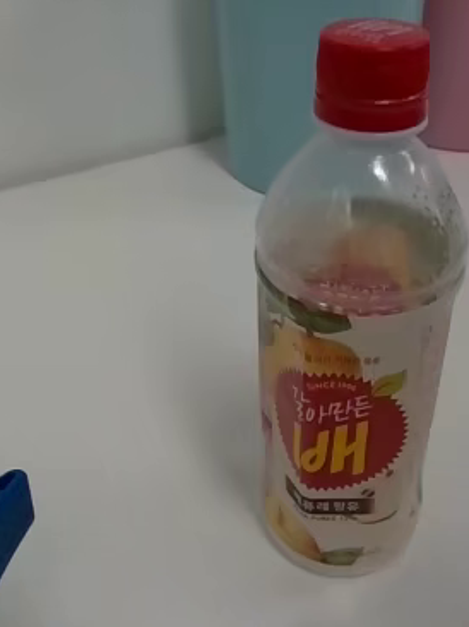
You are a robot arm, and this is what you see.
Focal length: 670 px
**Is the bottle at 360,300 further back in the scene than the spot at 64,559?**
no

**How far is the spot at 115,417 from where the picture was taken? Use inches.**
14.1 inches

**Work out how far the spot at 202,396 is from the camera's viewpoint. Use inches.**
14.3 inches

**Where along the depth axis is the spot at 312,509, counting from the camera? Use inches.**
10.0 inches

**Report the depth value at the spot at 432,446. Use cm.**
32.1 centimetres

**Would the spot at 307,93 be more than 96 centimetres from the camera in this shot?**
no

